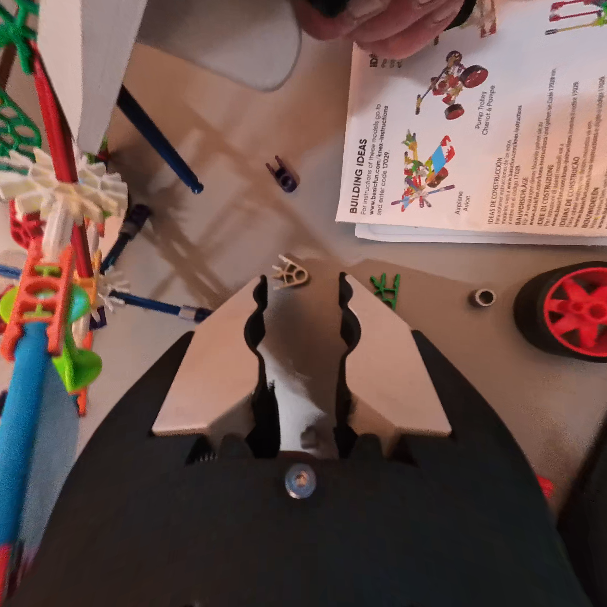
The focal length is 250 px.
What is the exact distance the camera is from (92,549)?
0.135 feet

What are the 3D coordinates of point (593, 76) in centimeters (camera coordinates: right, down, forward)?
(13.0, -10.2, 11.4)

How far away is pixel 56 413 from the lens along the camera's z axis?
0.210ft

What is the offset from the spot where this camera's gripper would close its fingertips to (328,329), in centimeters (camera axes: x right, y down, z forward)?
(1.5, 3.1, 0.3)

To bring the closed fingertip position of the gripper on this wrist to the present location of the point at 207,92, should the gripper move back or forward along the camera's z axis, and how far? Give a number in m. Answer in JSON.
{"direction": "forward", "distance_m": 0.031}

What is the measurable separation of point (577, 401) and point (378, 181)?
14.6cm

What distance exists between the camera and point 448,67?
130 millimetres

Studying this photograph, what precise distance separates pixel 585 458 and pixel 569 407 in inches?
0.92

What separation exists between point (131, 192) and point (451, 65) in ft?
0.726

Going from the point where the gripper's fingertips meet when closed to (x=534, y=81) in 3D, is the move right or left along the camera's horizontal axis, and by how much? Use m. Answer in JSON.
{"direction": "right", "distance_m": 0.109}

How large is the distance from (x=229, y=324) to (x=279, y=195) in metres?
0.106

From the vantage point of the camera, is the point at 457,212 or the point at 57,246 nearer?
the point at 57,246

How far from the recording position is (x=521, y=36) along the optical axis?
12.2 centimetres

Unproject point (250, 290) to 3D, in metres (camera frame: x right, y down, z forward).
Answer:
(-0.024, -0.006, 0.116)

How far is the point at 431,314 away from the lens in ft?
0.461

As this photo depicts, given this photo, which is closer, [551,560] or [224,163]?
[551,560]

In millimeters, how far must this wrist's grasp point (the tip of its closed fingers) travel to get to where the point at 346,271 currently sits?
26

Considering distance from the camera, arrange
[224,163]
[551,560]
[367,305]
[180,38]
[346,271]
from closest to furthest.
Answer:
[551,560]
[180,38]
[367,305]
[346,271]
[224,163]

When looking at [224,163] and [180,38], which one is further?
[224,163]

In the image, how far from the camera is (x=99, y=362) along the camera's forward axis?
0.346 ft

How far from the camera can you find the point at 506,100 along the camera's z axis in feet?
0.403

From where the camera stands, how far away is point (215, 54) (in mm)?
75

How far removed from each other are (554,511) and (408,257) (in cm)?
14.2

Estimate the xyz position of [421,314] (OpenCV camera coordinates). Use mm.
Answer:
(66, 6, 142)

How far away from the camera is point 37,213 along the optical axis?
11.9cm

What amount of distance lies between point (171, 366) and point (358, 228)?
11.7 centimetres

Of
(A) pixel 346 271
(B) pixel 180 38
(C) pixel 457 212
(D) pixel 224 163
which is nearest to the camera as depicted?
(B) pixel 180 38
